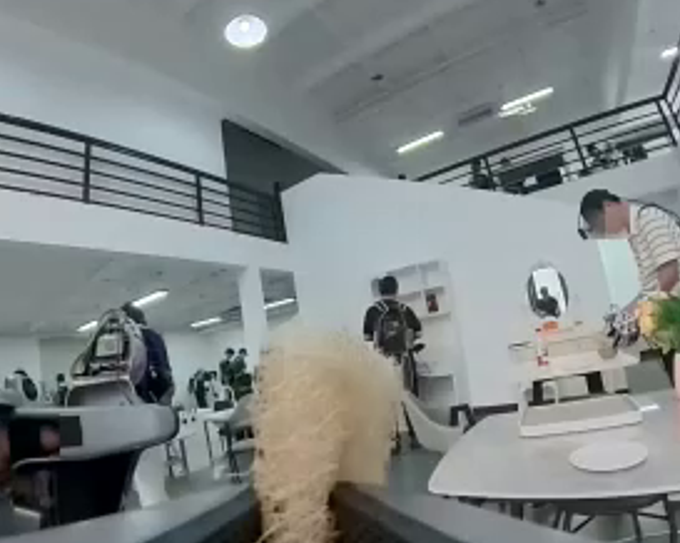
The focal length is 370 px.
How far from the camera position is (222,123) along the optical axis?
4795 mm

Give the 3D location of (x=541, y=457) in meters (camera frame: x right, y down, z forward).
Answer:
(0.442, 0.396, 0.722)

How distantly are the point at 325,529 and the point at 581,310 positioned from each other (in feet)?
14.70

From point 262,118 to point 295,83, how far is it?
0.94 m

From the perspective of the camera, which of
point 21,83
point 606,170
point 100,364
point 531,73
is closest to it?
point 100,364

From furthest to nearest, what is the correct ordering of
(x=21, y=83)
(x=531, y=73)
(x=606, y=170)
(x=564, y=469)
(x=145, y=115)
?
1. (x=531, y=73)
2. (x=606, y=170)
3. (x=145, y=115)
4. (x=21, y=83)
5. (x=564, y=469)

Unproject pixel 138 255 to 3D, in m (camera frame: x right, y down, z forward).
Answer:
(-1.932, -0.165, 3.322)

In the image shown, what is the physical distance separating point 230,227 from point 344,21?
326.8cm

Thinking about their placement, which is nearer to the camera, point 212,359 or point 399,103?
point 212,359

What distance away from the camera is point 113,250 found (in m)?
3.14

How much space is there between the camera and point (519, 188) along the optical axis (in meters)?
5.29

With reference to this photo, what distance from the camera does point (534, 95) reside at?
5.74 metres

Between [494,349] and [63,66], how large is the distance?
5562 millimetres

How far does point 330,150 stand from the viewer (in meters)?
6.21

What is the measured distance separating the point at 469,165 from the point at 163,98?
4582mm

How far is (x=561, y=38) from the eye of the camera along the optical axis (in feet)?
16.88

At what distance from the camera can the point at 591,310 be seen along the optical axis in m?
3.68

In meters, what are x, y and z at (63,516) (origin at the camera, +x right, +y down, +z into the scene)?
(-0.167, 0.151, 0.170)

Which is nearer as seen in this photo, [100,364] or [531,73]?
[100,364]

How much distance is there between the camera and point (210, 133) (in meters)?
4.56

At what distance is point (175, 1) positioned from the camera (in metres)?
3.76

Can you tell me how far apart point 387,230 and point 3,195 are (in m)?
4.06

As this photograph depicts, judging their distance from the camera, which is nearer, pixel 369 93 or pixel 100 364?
pixel 100 364
